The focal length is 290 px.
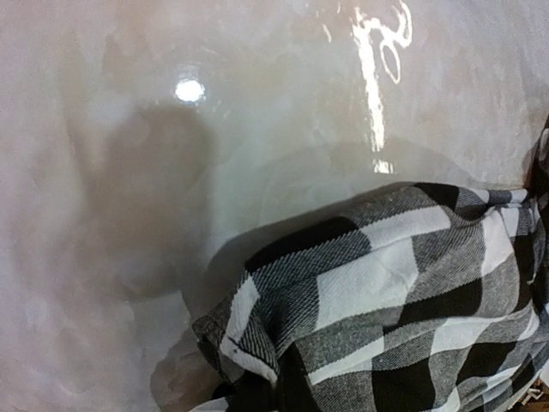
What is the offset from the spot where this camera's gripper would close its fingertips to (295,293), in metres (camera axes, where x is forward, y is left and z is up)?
(0.006, -0.008, 0.020)

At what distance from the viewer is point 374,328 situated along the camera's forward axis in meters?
0.11

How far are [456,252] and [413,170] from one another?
0.154 ft

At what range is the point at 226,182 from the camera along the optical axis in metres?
0.11

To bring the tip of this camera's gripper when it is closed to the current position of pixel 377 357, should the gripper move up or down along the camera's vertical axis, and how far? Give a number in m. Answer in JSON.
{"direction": "down", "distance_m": 0.022}

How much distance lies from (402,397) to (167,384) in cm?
12.4

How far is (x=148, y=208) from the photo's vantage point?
101mm

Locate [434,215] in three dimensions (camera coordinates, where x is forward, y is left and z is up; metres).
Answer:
(0.121, -0.075, -0.006)

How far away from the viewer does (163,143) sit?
3.84 inches

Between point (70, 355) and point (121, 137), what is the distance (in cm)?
10.5

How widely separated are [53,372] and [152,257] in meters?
0.09

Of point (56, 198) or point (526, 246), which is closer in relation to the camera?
point (56, 198)

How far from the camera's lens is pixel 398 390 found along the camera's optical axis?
4.89 inches

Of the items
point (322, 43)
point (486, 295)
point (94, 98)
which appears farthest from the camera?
point (486, 295)

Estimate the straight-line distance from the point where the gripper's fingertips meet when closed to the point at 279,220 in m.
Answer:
0.05

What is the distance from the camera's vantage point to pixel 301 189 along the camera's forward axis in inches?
4.68

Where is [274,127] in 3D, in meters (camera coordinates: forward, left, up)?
(0.109, -0.001, 0.028)

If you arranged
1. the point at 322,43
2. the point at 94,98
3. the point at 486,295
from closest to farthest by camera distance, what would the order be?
1. the point at 94,98
2. the point at 322,43
3. the point at 486,295

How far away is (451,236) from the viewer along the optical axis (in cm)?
12.1

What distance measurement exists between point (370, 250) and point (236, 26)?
10.0 centimetres

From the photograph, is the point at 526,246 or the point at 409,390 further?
the point at 526,246

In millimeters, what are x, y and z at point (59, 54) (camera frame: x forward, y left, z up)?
(76, 76, 53)

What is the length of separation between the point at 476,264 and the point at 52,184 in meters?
0.20

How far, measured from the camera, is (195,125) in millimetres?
100

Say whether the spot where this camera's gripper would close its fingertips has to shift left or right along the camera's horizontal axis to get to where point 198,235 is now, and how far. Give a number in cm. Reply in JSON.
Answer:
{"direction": "left", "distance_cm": 2.9}

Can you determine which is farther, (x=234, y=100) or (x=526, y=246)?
(x=526, y=246)

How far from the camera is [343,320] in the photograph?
0.10 meters
